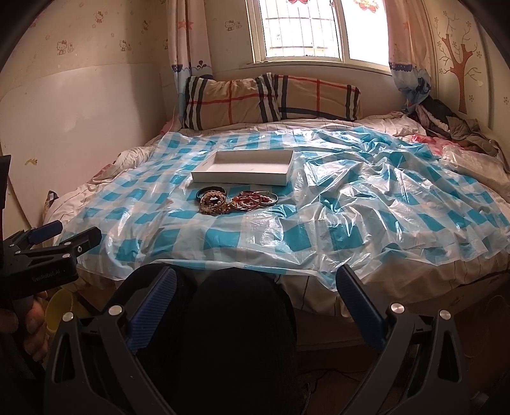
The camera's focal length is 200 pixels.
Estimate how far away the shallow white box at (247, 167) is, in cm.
64.5
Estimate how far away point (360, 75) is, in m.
0.995
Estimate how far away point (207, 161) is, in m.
0.653
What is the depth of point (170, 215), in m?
0.400
